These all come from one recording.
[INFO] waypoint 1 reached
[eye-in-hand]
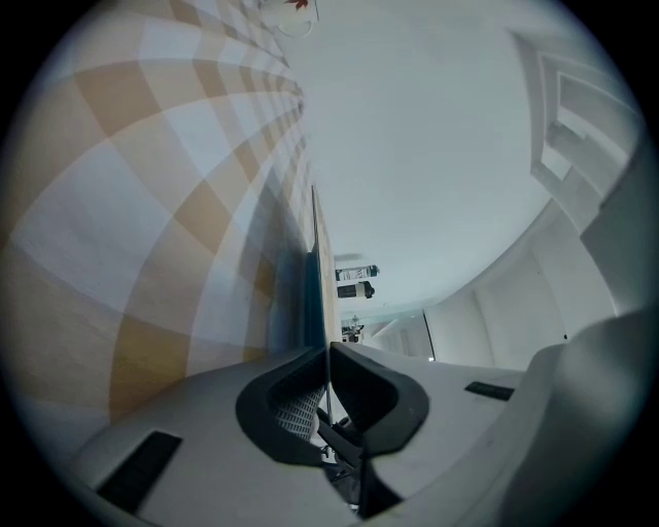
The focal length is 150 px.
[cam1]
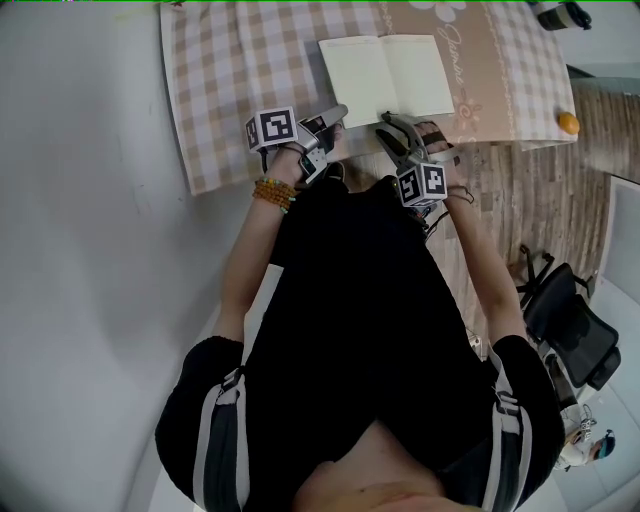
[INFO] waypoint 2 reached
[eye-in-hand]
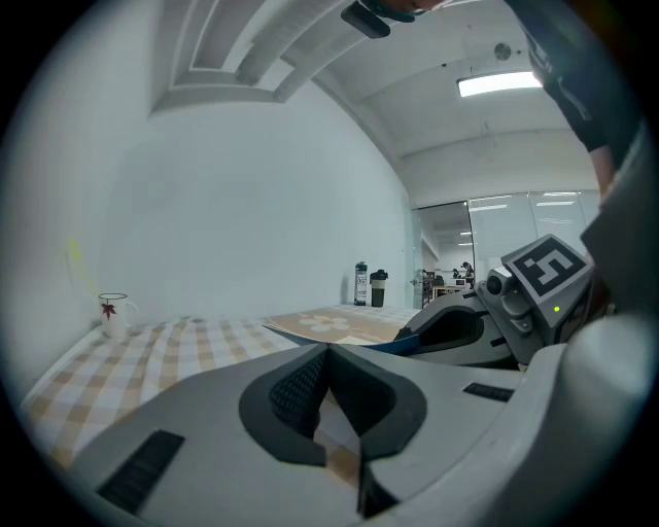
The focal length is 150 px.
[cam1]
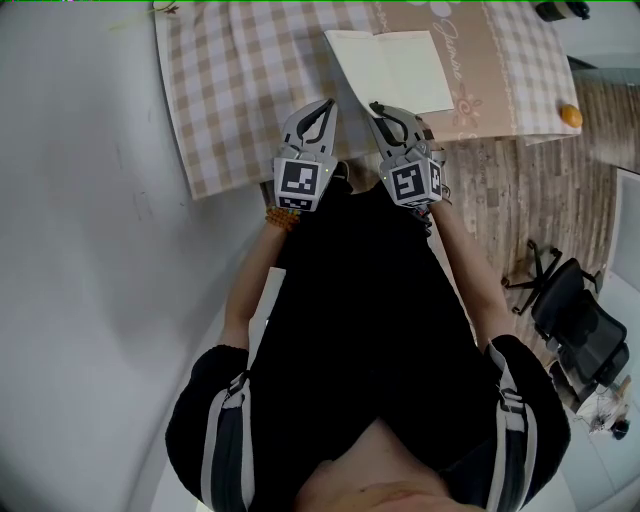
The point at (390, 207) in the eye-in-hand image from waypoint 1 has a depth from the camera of 62.3 centimetres.
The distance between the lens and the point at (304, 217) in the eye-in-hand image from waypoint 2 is 73.8 centimetres.
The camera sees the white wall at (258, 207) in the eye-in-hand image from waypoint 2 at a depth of 56.4 centimetres.
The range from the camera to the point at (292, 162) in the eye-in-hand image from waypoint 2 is 68.6 centimetres.
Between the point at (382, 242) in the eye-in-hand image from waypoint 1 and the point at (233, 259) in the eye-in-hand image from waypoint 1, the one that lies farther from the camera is the point at (382, 242) in the eye-in-hand image from waypoint 1.
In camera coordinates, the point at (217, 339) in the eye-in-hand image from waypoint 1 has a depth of 6.9 centimetres.
